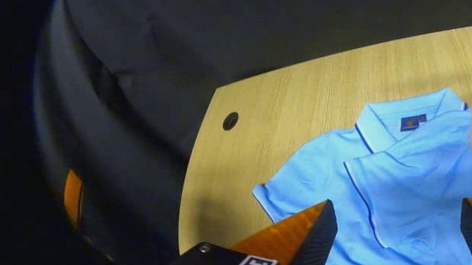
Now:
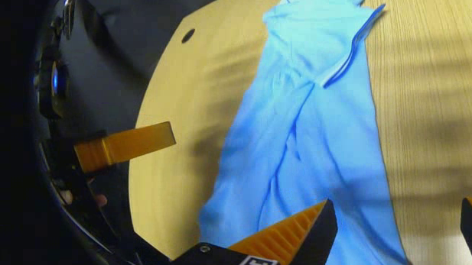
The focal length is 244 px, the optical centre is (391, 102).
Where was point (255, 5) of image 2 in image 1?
[323, 98]
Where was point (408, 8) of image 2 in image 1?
out of view
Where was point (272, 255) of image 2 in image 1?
on the gripper
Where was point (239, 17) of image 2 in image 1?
[304, 112]
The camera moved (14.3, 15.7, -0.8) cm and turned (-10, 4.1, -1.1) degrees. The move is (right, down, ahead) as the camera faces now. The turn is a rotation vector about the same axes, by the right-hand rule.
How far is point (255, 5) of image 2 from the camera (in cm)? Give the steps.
Match in image 1: (323, 98)
Lens distortion: too large to triangulate
Estimated depth ≈ 45.3 cm
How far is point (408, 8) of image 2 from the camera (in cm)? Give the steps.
Match in image 1: out of view, so can't triangulate
Estimated depth ≈ 34.5 cm
